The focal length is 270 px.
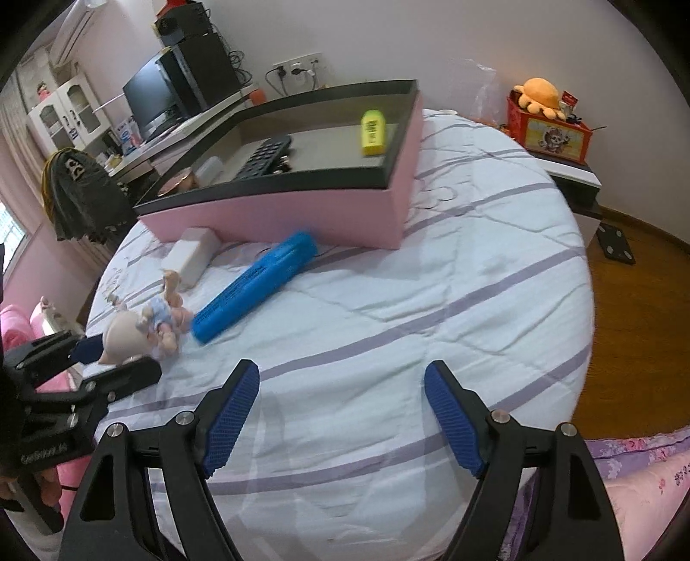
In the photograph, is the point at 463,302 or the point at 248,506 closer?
the point at 248,506

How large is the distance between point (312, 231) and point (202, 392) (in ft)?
0.42

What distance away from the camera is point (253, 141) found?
352 mm

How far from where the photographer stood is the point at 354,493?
0.09m

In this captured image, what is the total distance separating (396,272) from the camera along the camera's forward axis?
154 mm

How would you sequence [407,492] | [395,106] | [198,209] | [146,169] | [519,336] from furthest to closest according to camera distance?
[146,169] > [395,106] > [198,209] > [519,336] > [407,492]

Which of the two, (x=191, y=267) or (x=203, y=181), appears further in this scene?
(x=203, y=181)

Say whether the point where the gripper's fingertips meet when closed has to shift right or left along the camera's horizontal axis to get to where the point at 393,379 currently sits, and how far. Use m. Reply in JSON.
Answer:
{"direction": "right", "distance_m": 0.024}

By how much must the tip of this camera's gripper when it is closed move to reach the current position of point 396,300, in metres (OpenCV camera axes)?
(0.029, -0.034, 0.015)

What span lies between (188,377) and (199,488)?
12.0cm

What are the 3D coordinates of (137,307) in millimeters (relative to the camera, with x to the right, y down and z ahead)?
(-197, 12, 204)

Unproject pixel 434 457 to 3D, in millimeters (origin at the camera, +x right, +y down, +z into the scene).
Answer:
(40, 69, 93)

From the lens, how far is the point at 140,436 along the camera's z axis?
6.2cm

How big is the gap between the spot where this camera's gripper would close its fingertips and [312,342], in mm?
23

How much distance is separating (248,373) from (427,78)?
118.5 cm

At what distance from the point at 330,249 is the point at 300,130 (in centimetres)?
25.5

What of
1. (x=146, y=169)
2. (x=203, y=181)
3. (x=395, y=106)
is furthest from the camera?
(x=146, y=169)

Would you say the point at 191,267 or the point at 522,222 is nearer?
the point at 522,222

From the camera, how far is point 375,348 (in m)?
0.13

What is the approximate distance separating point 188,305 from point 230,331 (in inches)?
2.28

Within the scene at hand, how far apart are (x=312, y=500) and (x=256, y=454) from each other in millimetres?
37

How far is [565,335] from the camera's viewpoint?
0.344 feet

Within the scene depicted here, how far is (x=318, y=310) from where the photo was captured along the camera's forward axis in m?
0.15

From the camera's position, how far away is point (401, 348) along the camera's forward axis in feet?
0.42

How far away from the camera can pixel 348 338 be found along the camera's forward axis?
0.14 metres

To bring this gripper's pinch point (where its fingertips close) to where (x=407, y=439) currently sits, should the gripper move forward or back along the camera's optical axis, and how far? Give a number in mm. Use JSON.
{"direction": "back", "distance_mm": 28}

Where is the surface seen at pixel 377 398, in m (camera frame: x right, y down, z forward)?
(0.017, 0.047, 0.116)
